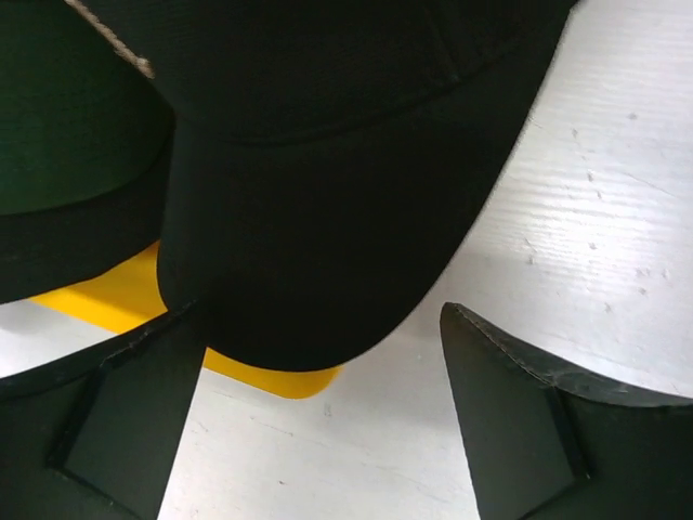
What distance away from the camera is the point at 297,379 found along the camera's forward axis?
15.2 cm

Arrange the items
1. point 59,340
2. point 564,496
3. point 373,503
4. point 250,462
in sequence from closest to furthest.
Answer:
point 564,496 < point 373,503 < point 250,462 < point 59,340

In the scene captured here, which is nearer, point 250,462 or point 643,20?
point 643,20

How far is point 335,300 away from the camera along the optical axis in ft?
0.457

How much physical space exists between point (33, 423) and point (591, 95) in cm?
20.2

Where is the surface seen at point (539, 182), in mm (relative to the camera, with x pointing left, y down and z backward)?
(-84, -34, -175)

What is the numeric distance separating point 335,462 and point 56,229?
168 mm

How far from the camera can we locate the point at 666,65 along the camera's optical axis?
0.158 meters

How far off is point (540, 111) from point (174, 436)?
180 mm

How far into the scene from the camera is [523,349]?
3.88 inches

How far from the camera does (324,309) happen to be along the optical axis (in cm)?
14.1

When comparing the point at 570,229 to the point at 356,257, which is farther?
the point at 570,229

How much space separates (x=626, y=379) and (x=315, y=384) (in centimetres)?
12.6

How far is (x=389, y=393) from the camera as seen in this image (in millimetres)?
204

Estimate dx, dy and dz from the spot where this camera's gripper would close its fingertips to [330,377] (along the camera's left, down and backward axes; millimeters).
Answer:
(-3, 25, -6)

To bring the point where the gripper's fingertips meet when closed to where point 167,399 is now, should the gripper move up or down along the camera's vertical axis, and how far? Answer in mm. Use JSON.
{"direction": "down", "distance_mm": 20}

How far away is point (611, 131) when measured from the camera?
0.543ft

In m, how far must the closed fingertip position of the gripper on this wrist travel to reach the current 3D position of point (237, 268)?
0.033

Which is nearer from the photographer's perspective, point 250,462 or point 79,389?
point 79,389

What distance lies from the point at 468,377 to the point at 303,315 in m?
0.055

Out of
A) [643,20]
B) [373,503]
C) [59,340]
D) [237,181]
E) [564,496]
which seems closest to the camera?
[564,496]

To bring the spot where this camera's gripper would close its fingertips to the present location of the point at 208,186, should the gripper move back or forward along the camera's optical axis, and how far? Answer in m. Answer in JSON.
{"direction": "back", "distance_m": 0.024}

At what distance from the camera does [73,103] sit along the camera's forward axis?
0.514 feet

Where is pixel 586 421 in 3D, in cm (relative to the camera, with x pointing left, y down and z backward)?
(-3.6, 2.3, -6.2)

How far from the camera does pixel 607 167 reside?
16.7 cm

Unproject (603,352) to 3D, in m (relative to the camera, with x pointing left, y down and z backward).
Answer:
(-0.109, 0.036, -0.172)

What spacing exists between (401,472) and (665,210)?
0.527 feet
